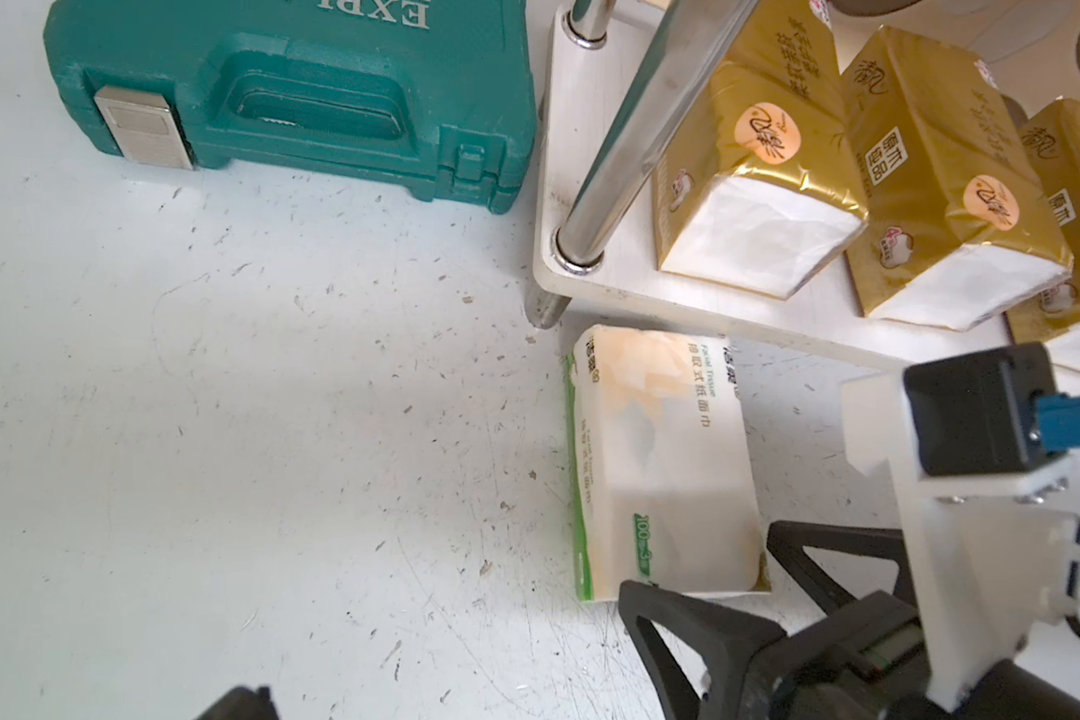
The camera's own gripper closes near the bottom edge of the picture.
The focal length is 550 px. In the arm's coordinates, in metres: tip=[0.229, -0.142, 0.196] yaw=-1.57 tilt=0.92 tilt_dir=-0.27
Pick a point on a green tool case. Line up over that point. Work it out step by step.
Green tool case: at (302, 44)
Going straight down, the gripper lands at: (407, 677)
Offset right in the image ≈ -0.088 m
Offset up in the image ≈ 0.292 m
Image right, in the arm's axes = (cos(yaw), sin(yaw)) = (cos(-1.57), sin(-1.57)) = (0.001, -1.000)
Image up, in the arm's axes = (-sin(yaw), cos(yaw)) = (1.000, 0.001)
Move = offset right × image right + offset up × image up = -0.088 × (0.001, -1.000) + 0.292 × (1.000, 0.001) = (0.292, 0.088) m
Target = tip + move = (0.229, -0.142) + (0.292, 0.088) = (0.521, -0.054) m
Length of the move = √(0.292² + 0.088²) = 0.305 m
Lined up to begin with (within 0.02 m)? 0.305 ≥ 0.02, so no
